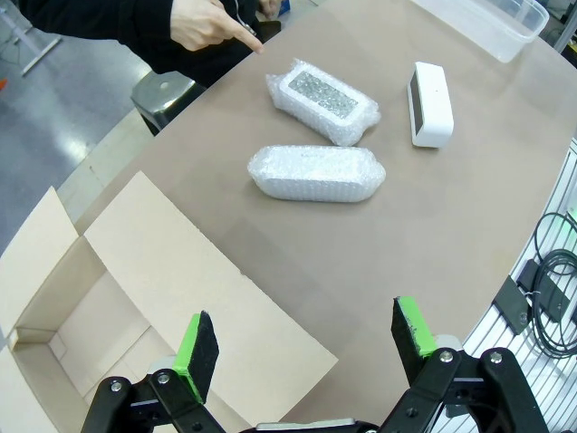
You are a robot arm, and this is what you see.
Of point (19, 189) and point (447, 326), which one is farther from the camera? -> Point (19, 189)
